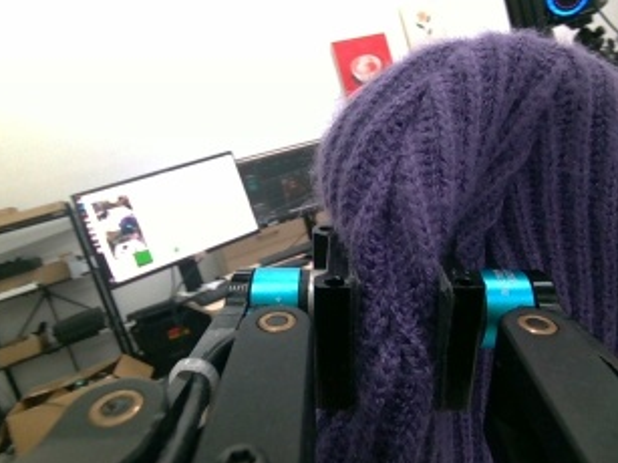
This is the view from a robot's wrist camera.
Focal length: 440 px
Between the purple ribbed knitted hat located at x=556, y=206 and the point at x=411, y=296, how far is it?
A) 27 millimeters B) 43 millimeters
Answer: B)
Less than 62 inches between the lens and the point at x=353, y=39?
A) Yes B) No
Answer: B)
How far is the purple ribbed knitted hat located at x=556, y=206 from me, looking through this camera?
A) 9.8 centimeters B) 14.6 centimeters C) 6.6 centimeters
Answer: A)
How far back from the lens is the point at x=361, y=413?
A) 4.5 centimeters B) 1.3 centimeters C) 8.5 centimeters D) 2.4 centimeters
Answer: C)
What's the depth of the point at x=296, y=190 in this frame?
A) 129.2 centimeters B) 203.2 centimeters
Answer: B)
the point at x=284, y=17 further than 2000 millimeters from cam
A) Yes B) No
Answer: A)
